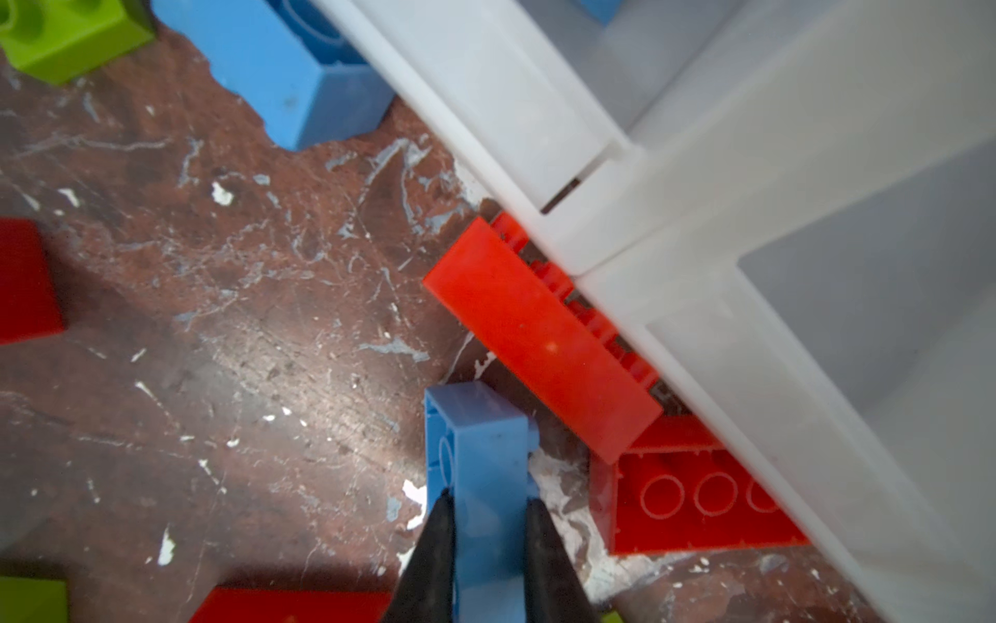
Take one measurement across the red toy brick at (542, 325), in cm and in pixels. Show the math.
Actual size ~ 6.3 cm
Opposite edges: (457, 241), (646, 428)
Size in pixels = sqrt((646 - 457)**2 + (428 - 241)**2) = 266 px
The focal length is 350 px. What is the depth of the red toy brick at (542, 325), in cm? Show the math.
Distance = focal length * actual size / size in pixels = 350 * 6.3 / 266 = 8.3 cm
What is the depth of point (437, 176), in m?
0.105
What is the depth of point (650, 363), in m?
0.089
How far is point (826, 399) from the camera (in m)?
0.073
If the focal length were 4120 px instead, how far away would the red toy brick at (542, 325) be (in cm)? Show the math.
Distance = focal length * actual size / size in pixels = 4120 * 6.3 / 266 = 97.6 cm
